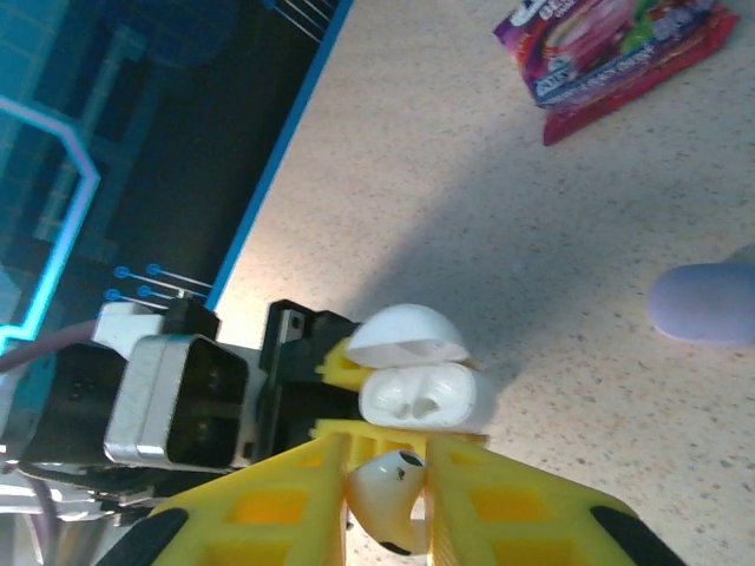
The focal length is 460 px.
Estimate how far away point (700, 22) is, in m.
0.27
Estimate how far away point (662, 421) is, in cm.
24.9
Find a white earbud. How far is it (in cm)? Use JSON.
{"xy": [386, 500], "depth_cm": 8.6}
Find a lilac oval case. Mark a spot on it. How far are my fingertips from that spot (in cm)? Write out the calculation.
Where the fingertips would meet: at (386, 459), depth ≈ 9.3 cm
Lilac oval case: at (708, 302), depth ≈ 22.6 cm
Ahead = object depth − fingertip depth = 22.6 − 9.3 = 13.3 cm
Right of the fingertips ≈ 16.2 cm
Down from the fingertips ≈ -2.7 cm
Straight-line distance = √(ahead² + right² + down²) = √(13.3² + 16.2² + (-2.7)²) = 21.1 cm
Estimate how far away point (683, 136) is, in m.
0.28
